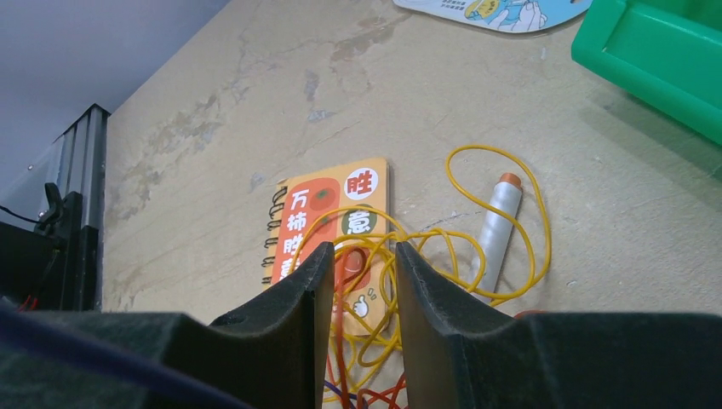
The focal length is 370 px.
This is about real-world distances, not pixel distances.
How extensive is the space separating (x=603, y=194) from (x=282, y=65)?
0.29m

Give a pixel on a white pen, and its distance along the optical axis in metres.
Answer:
(496, 226), 0.176 metres

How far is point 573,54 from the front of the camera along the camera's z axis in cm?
16.8

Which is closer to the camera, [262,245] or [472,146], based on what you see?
[472,146]

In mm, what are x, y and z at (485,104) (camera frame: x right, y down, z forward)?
(69, -62, 216)

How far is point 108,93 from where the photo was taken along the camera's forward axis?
548 mm

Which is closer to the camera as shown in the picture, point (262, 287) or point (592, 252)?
point (592, 252)

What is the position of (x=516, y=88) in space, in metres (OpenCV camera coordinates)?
(0.085, -0.070, 0.210)

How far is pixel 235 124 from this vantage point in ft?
1.12

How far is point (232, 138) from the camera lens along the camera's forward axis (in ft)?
1.09

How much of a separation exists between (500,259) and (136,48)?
0.59m

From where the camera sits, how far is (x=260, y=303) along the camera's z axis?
8.4 cm

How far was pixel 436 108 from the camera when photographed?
232 mm

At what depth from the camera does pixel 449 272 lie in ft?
0.59

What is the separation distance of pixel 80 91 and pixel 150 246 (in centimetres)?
37.2

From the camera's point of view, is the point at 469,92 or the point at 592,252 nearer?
the point at 592,252

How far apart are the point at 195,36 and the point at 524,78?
46.1 cm

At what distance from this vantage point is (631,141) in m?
0.17
